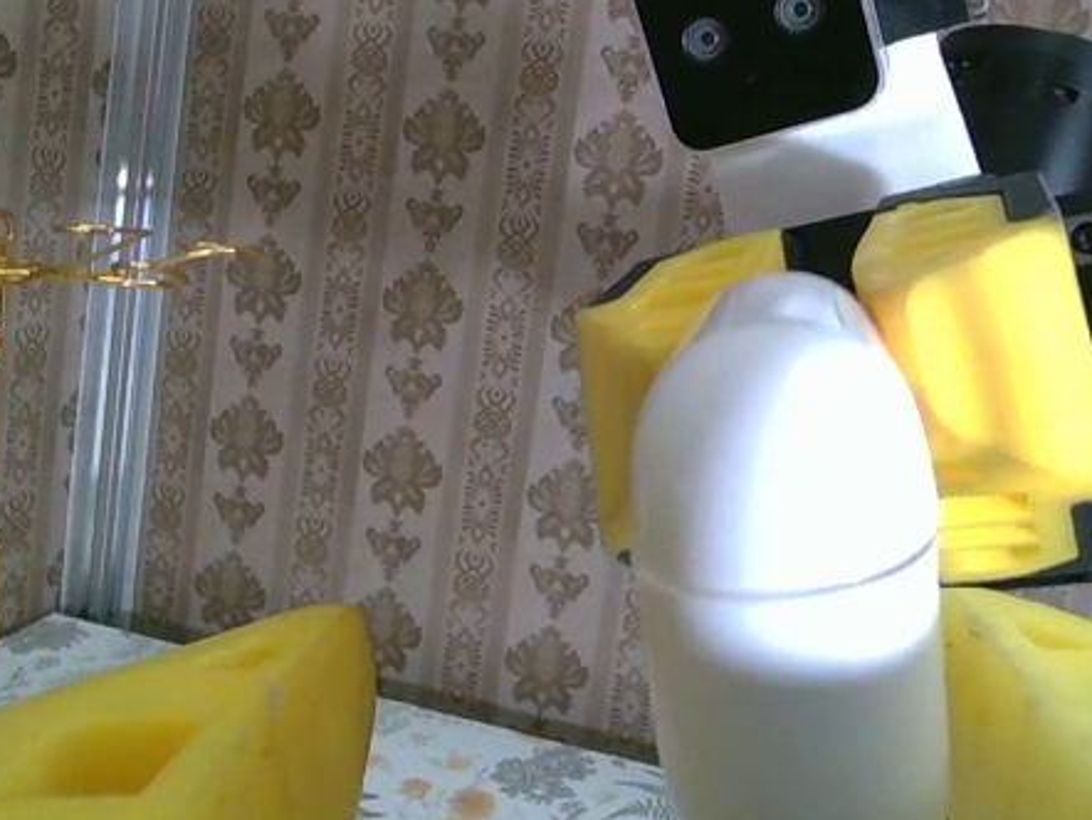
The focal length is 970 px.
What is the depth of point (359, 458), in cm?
78.3
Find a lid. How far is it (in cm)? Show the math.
Pixel: (781, 465)
Opposite edges: (636, 434), (922, 434)
Size in the image = 922 - 636 = 286 px
Real size ~ 2.4 cm
Depth = focal length * real size / size in the image = 970 * 2.4 / 286 = 8.1 cm
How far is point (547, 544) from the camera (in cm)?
75.5
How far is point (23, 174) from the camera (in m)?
0.706
